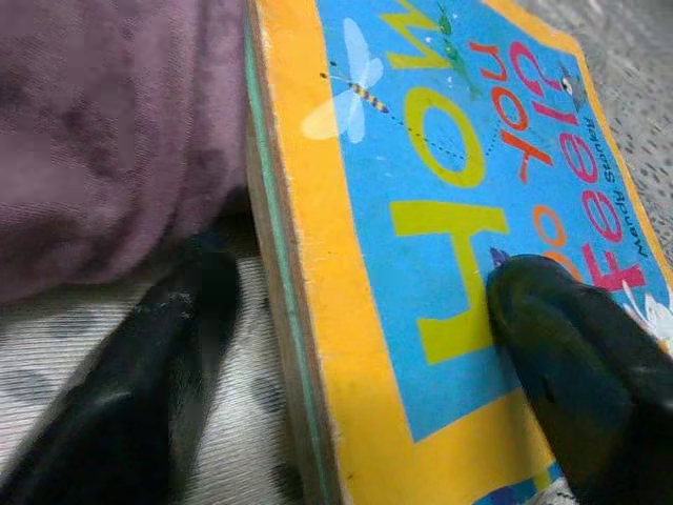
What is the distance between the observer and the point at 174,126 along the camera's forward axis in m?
0.079

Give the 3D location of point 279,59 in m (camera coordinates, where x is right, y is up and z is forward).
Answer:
(-0.013, 0.040, 0.088)

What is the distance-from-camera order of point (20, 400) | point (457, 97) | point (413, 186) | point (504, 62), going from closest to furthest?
point (20, 400), point (413, 186), point (457, 97), point (504, 62)

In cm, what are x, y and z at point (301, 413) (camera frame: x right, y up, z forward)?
(-0.7, -2.8, 7.4)

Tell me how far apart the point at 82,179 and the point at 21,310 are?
0.107ft

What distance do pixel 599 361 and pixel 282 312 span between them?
0.051m

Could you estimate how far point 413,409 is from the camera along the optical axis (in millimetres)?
79

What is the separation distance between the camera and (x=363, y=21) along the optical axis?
0.109 metres

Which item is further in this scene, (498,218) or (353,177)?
(498,218)

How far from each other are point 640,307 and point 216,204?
148mm

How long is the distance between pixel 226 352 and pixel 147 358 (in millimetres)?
34

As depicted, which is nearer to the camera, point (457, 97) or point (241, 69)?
point (241, 69)

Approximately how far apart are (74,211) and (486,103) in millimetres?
118

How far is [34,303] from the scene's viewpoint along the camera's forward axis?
8.2 centimetres

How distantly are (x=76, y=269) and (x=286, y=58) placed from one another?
0.189 ft

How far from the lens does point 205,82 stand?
0.084 metres

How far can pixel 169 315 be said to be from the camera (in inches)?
2.72

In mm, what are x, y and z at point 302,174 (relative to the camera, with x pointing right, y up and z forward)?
(-7, 15, 82)

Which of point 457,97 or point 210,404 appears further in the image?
point 457,97

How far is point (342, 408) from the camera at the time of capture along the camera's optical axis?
7.0 centimetres

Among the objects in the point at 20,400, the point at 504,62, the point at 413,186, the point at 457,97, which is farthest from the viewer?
the point at 504,62

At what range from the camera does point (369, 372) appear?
0.076 m

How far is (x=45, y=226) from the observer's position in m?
0.064
